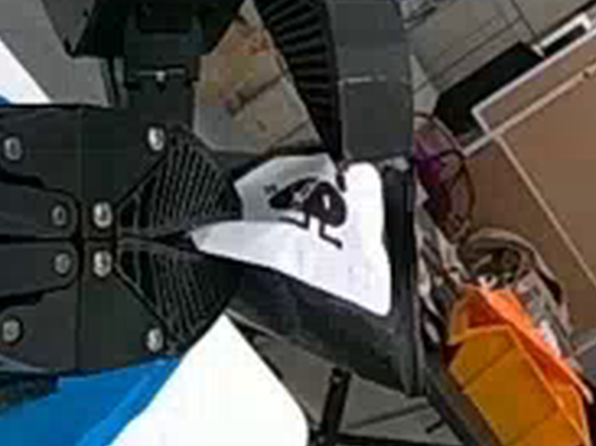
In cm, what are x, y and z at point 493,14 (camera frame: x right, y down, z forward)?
(137.7, -148.6, 486.9)

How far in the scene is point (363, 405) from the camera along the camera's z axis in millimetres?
2544

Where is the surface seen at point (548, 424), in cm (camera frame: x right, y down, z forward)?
(48.1, 39.3, 129.6)

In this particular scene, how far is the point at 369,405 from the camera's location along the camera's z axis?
2.58 metres

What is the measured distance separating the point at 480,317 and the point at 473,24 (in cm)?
400.3

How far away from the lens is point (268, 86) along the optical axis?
128.77 inches

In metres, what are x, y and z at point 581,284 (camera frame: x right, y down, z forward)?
(1.448, 0.320, 3.433)

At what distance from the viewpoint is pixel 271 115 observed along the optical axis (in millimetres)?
3301

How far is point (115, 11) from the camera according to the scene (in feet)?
0.84

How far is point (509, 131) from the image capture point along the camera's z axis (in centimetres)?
334.5

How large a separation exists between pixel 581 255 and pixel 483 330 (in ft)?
7.77

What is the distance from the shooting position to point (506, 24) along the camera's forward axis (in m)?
4.86

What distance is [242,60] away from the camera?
128.54 inches

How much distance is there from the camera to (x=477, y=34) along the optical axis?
194.06 inches

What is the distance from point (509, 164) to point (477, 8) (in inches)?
77.08
